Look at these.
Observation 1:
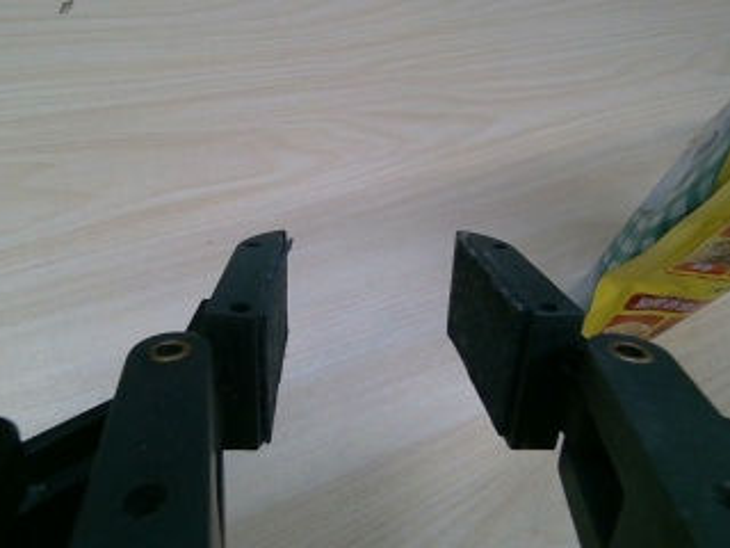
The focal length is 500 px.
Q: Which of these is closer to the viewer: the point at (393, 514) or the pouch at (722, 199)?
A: the pouch at (722, 199)
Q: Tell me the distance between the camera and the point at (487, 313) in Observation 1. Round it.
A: 4 in
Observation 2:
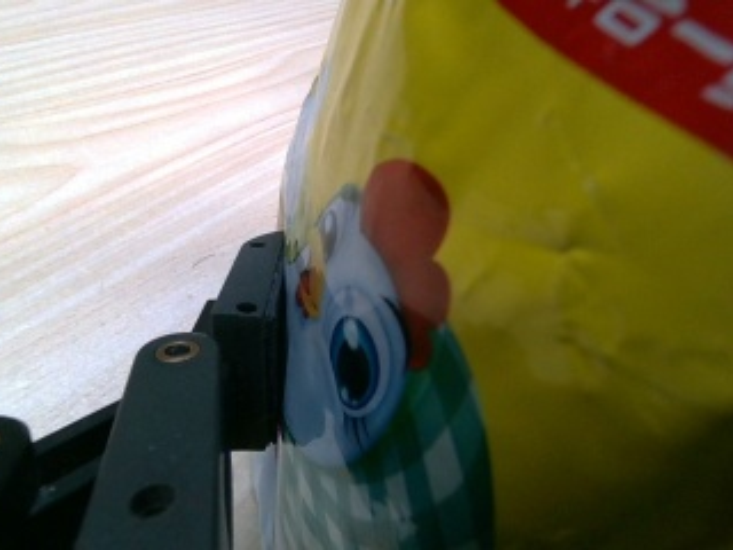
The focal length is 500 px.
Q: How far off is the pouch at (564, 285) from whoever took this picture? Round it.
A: 2 in
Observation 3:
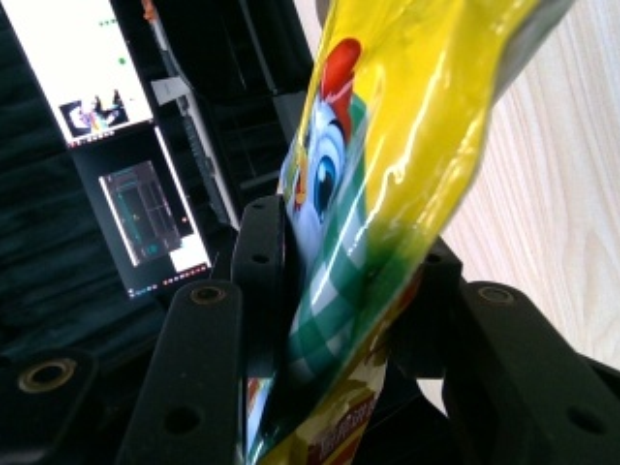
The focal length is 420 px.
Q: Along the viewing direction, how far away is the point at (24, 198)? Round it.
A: 80 in
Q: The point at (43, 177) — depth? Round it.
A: 80 in
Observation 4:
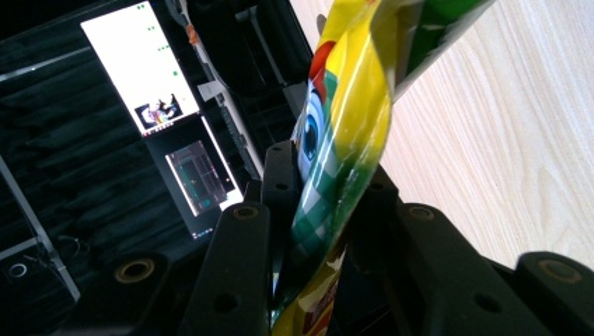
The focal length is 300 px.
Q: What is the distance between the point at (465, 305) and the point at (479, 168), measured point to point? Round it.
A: 13 in
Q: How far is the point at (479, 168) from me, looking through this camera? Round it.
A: 13 in
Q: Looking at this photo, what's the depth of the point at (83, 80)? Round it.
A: 81 in
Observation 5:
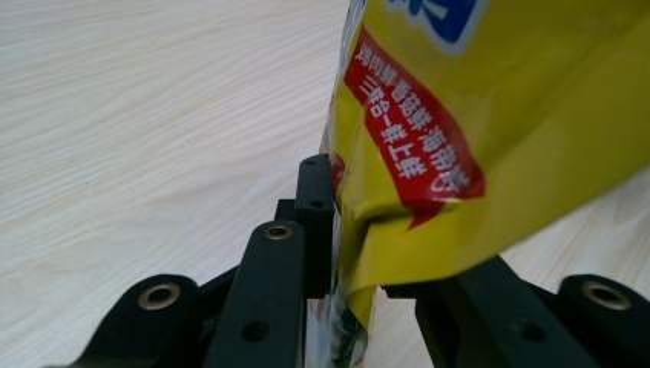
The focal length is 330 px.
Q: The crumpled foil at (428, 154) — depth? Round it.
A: 2 in
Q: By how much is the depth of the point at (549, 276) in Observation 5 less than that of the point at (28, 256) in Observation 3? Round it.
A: 75 in
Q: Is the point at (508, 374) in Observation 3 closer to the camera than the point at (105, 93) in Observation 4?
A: yes
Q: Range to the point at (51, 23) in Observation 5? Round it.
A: 12 in
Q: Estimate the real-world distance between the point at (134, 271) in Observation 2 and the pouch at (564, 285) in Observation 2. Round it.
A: 5 in
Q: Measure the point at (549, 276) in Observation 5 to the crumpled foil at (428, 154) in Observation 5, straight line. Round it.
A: 7 in
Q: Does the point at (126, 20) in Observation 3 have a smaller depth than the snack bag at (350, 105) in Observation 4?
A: no
